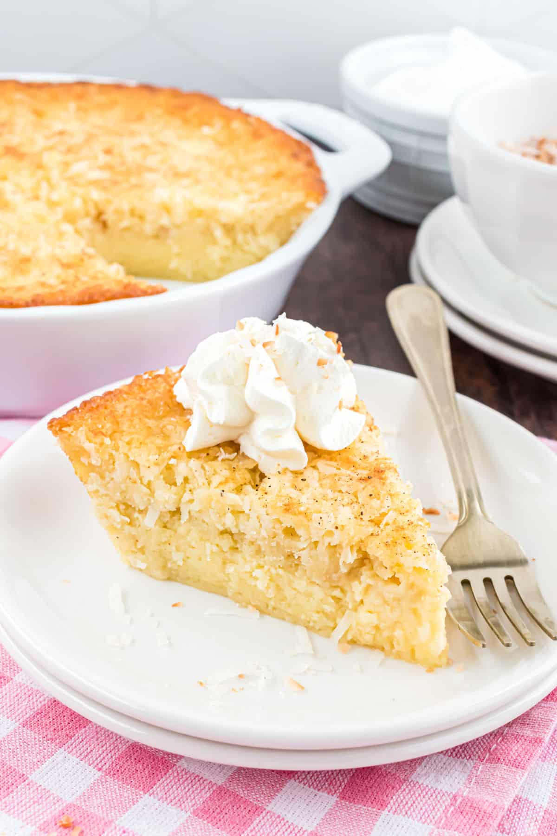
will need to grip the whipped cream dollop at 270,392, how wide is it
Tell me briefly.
Roughly 4.9 centimetres.

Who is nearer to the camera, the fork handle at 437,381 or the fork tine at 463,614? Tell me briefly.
I'd say the fork tine.

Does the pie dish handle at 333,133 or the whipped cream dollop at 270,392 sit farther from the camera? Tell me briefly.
The pie dish handle, I'd say.

